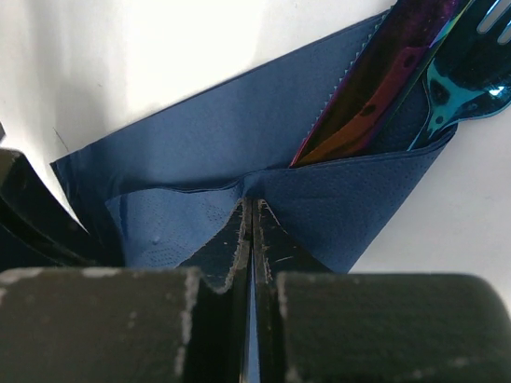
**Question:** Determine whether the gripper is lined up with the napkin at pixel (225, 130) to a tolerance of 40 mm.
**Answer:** Yes

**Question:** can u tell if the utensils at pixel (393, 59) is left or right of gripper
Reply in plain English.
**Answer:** The lateral correction needed for the utensils at pixel (393, 59) is to the right.

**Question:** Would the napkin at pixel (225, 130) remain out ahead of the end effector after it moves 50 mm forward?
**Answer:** No

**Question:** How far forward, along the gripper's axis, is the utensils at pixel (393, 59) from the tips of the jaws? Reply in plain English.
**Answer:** The approach depth from the fingertips to the utensils at pixel (393, 59) is about 0.3 in.

